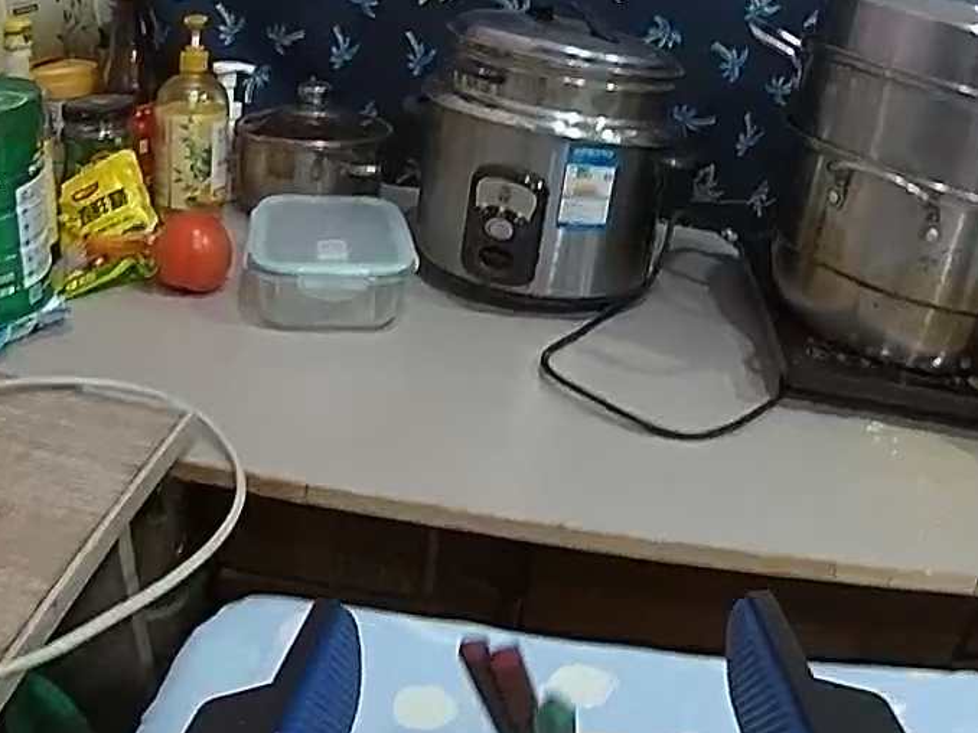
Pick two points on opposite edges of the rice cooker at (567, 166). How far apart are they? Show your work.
Real span ≈ 23.7 cm
Edges: (420, 150), (668, 177)
Span in the image = √((668 − 420)² + (177 − 150)²) = 249 px
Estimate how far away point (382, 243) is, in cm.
78.2
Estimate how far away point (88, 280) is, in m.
0.749
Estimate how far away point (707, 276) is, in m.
1.019
